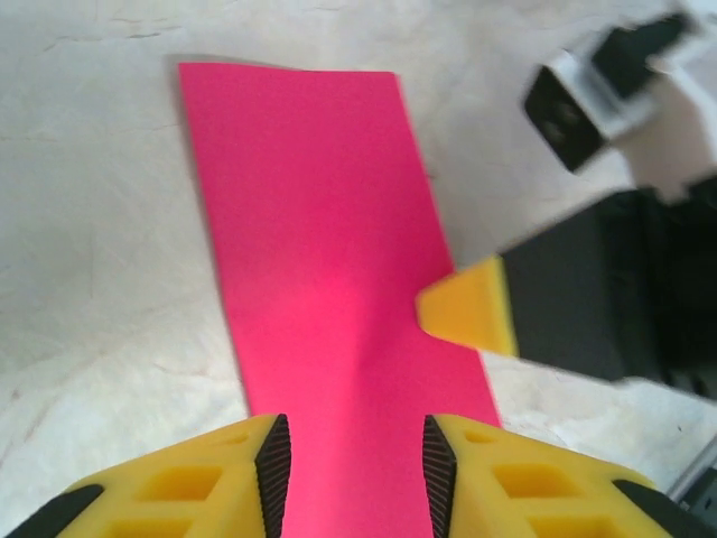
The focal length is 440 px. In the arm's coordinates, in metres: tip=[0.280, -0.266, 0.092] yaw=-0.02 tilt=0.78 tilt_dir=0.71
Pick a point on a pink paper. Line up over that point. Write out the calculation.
Pink paper: at (327, 234)
Spot straight below the gripper: (229, 378)
Error right in the picture ≈ 0.037 m
Error up in the picture ≈ 0.052 m
Picture right, in the arm's axes = (cos(yaw), sin(yaw)) = (cos(-0.02), sin(-0.02)) = (1.000, -0.020)
Picture up, in the arm's axes = (-sin(yaw), cos(yaw)) = (0.020, 1.000)
Move = error right × picture right + error up × picture up = 0.037 × (1.000, -0.020) + 0.052 × (0.020, 1.000) = (0.038, 0.051) m
New position = tip + move = (0.280, -0.266) + (0.038, 0.051) = (0.318, -0.215) m
Length of the move = √(0.038² + 0.051²) = 0.064 m
Lined up before the move (within 0.02 m)? 0.064 ≥ 0.02, so no
